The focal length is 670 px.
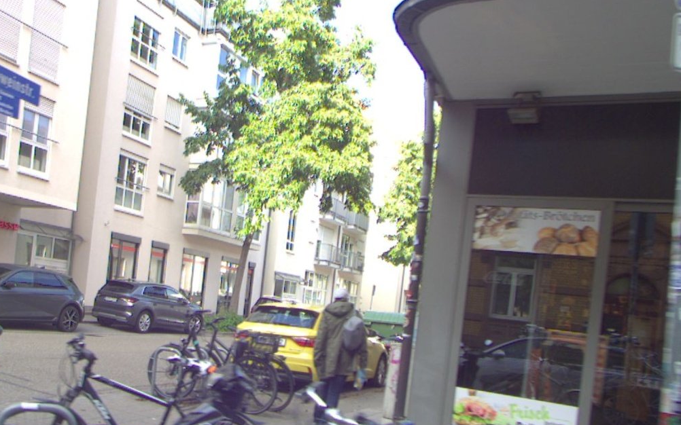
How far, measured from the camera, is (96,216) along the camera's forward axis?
932 inches

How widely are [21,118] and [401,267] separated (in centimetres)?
5323

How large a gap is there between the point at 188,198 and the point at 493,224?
78.7ft

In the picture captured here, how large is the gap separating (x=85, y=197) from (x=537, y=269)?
2048cm

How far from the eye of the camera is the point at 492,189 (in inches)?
268

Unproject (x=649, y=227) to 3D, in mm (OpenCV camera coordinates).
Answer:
(4541, 278, 11070)

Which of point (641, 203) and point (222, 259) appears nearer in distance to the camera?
point (641, 203)

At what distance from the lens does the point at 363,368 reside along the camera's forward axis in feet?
24.6

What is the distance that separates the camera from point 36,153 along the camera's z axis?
18.9 metres

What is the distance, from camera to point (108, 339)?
16.4 metres

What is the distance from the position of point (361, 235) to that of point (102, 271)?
90.8 feet

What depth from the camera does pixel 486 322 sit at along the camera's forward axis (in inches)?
273

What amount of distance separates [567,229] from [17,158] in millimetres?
15826

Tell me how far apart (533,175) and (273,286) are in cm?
3072

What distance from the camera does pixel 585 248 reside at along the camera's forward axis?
6494mm

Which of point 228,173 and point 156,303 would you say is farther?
point 228,173

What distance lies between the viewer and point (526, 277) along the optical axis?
22.4 feet

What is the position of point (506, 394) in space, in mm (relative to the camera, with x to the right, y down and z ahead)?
(1597, 1718, 6747)

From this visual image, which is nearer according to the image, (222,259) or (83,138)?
(83,138)

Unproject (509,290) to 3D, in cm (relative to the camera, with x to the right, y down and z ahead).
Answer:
(161, 75, 687)

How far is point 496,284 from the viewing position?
698 centimetres

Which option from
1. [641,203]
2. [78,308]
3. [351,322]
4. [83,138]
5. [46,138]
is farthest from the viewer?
[83,138]

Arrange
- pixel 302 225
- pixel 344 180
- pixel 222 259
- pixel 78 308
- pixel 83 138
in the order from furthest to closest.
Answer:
pixel 302 225 → pixel 222 259 → pixel 344 180 → pixel 83 138 → pixel 78 308
